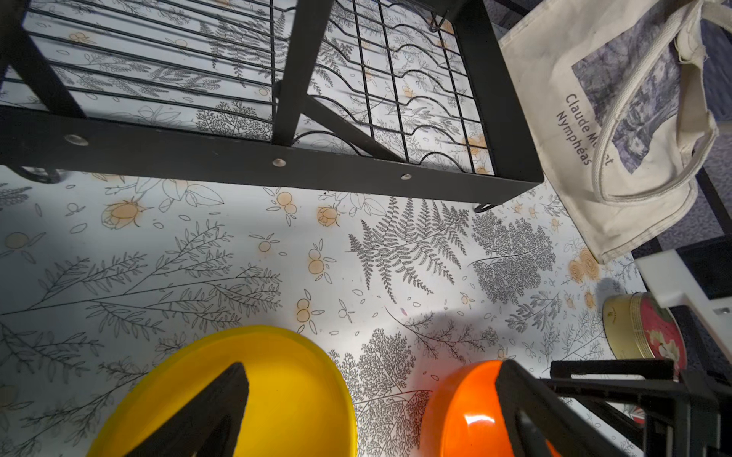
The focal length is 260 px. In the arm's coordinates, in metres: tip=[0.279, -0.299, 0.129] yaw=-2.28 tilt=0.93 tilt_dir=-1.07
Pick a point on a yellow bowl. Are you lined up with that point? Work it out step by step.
Yellow bowl: at (298, 414)
Where the gripper would land if it went straight down: (326, 360)
Gap right in the image ≈ -0.006 m
Gap up in the image ≈ -0.029 m
Image right, in the arm's axes = (cos(yaw), sin(yaw)) = (cos(-2.28), sin(-2.28)) = (-0.651, -0.759)
Image up, in the arm's axes = (-sin(yaw), cos(yaw)) = (0.759, -0.651)
Move = gap right × image right + gap up × image up = -0.006 × (-0.651, -0.759) + (-0.029) × (0.759, -0.651) = (-0.018, 0.023) m
New position = tip + move = (0.279, -0.299) + (-0.018, 0.023) = (0.261, -0.276) m
Length of the move = √((-0.018)² + 0.023²) = 0.029 m
Lined up (within 0.02 m)? 0.029 ≥ 0.02, so no
